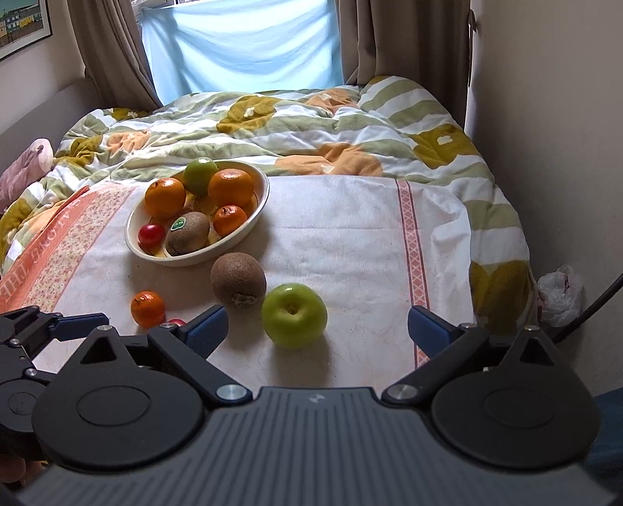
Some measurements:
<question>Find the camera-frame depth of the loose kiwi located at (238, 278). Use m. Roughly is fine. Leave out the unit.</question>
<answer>0.24</answer>
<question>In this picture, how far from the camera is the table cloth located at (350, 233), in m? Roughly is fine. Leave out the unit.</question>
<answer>0.32</answer>
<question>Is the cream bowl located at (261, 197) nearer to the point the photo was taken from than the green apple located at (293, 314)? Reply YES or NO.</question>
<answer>NO</answer>
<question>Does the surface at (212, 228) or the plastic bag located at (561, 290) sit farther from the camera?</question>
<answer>plastic bag located at (561, 290)</answer>
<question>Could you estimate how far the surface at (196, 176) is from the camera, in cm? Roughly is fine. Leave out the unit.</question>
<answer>36</answer>
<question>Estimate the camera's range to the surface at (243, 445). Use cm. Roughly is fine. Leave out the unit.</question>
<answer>4</answer>
